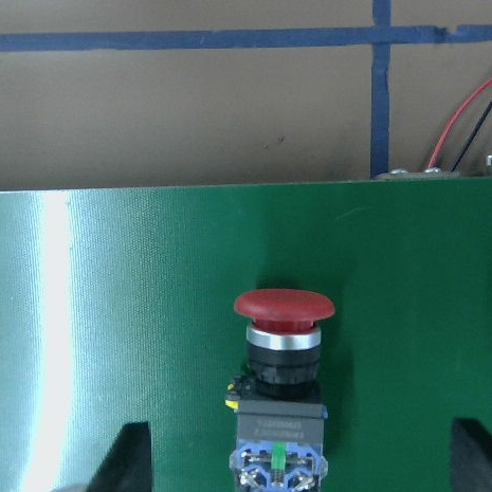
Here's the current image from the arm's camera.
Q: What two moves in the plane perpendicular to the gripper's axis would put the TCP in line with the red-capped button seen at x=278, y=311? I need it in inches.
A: left 0.2 and up 1.3
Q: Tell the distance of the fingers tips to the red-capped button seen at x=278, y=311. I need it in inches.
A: 2.0
